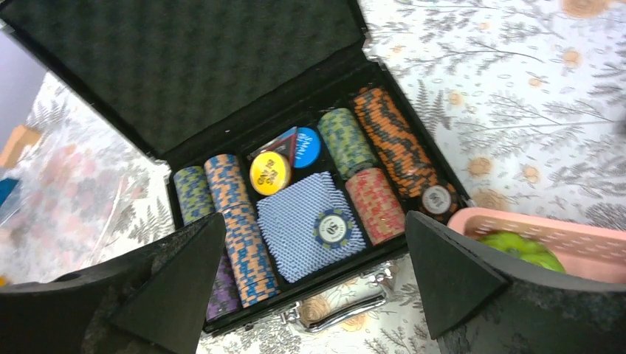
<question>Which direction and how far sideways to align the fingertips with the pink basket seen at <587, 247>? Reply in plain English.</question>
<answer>Probably 20 centimeters to the right.</answer>
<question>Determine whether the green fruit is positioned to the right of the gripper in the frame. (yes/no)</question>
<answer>yes</answer>
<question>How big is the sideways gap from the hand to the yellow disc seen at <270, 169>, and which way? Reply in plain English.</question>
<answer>About 5 centimeters to the left.</answer>
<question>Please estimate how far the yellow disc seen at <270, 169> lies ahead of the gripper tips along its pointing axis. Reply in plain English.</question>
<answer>That'd be 16 centimeters.</answer>
